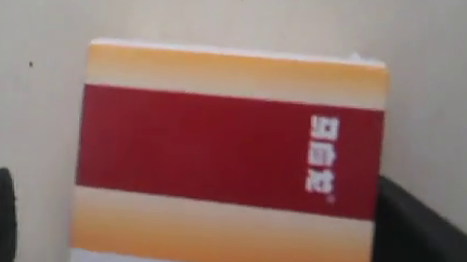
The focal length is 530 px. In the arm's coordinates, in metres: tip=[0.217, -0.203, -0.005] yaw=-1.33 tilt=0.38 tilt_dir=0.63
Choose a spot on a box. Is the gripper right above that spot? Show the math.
Box: pixel (229, 191)
Going straight down, the gripper lands at: (190, 210)
Gap right in the image ≈ 0.010 m
Gap up in the image ≈ 0.010 m
Image right, in the arm's axes = (cos(yaw), sin(yaw)) = (cos(-1.33), sin(-1.33)) = (0.238, -0.971)
Image up, in the arm's axes = (-sin(yaw), cos(yaw)) = (0.971, 0.238)
Move = gap right × image right + gap up × image up = 0.010 × (0.238, -0.971) + 0.010 × (0.971, 0.238) = (0.012, -0.007) m
Target = tip + move = (0.217, -0.203) + (0.012, -0.007) = (0.229, -0.210) m
Distance to move = √(0.012² + (-0.007)²) = 0.014 m
Lined up (within 0.02 m)? 0.014 < 0.02, so yes
